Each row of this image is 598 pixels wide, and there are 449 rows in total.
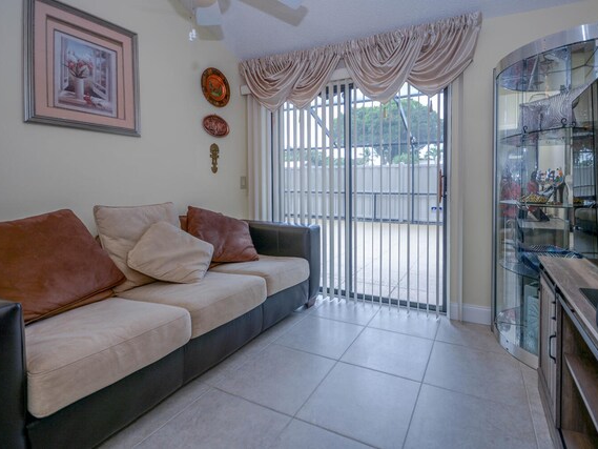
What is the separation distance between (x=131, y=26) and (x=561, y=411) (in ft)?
10.7

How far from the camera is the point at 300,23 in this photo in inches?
113

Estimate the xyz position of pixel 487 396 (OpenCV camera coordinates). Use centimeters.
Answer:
(92, 85, 167)

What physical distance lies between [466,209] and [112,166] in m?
2.55

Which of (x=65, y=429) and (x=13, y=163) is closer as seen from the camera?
(x=65, y=429)

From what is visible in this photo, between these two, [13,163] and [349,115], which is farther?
[349,115]

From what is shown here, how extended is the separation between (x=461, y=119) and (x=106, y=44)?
8.24 feet

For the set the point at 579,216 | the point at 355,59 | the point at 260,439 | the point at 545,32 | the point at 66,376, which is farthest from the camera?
the point at 355,59

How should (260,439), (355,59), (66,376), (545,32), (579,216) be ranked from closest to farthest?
(66,376)
(260,439)
(579,216)
(545,32)
(355,59)

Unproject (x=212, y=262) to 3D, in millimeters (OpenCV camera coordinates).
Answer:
(-652, 288, 2652)

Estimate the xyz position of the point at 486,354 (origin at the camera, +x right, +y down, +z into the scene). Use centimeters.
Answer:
(115, 80, 209)

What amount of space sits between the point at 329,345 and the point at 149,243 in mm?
1317

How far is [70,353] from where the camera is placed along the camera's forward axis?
1267 millimetres

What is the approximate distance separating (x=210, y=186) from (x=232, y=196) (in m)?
0.30

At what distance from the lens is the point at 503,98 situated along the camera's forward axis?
2.26 m

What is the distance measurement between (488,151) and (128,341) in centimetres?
251

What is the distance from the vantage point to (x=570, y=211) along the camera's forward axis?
191cm

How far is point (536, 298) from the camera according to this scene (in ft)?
6.78

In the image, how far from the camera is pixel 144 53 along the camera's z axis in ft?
8.41

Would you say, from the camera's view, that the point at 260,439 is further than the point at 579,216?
No

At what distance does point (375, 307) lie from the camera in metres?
2.97

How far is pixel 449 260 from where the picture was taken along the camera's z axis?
2668mm

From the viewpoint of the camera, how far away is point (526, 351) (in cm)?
197
